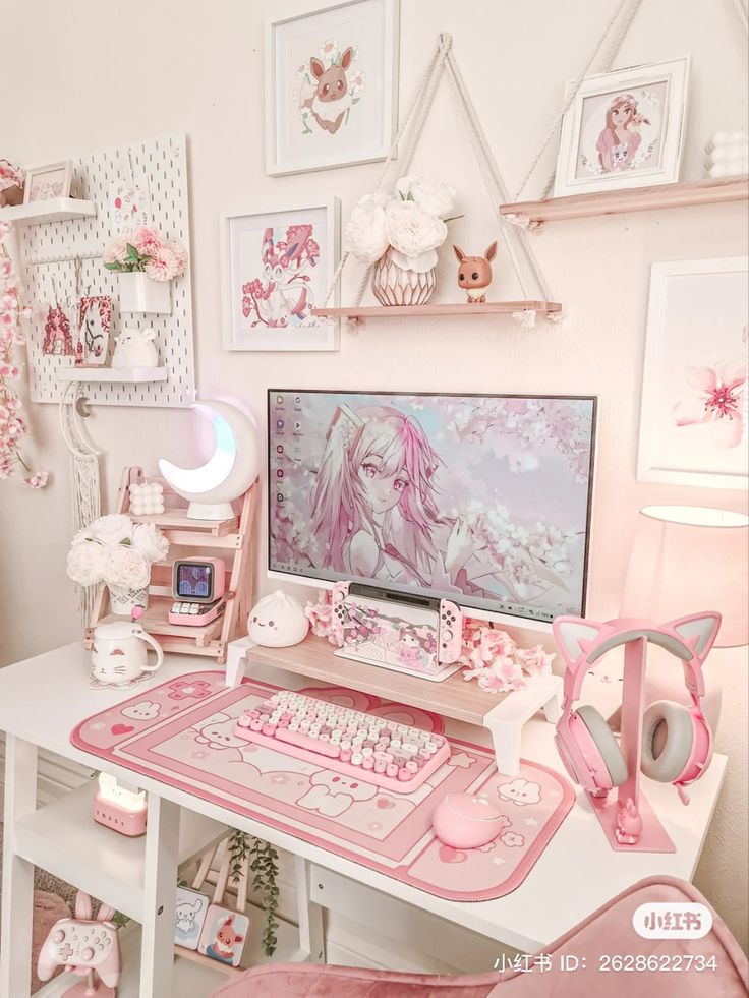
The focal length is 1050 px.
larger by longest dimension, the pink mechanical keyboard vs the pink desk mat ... The pink desk mat
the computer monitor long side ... 1.7 ft
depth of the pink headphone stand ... 4.7 ft
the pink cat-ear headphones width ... 0.6 ft
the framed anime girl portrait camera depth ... 5.0 ft
